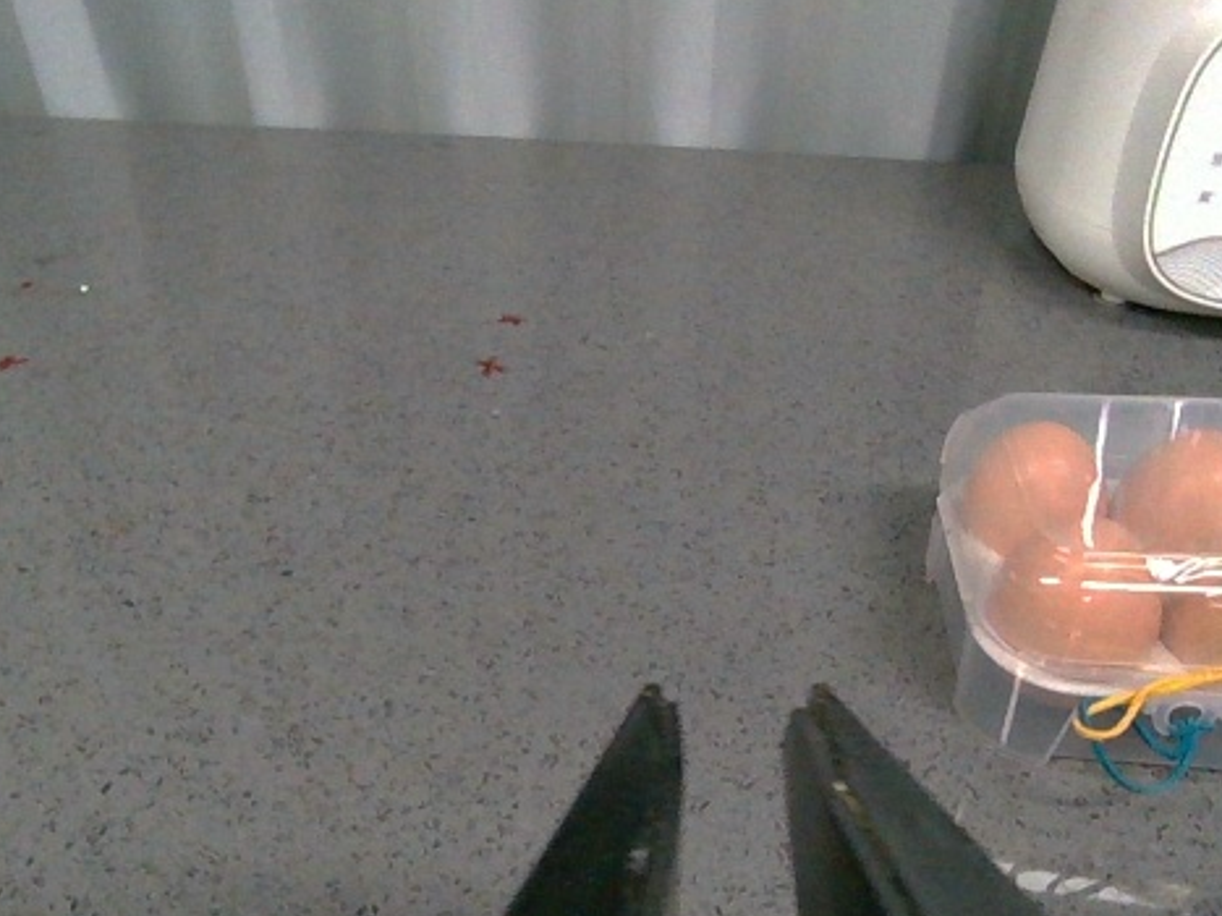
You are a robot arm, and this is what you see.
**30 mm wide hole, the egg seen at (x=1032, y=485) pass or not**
No

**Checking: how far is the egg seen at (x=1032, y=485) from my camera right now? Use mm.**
292 mm

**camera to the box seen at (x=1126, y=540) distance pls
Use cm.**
27 cm

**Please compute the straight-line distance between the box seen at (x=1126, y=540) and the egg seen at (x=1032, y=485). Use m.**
0.03 m

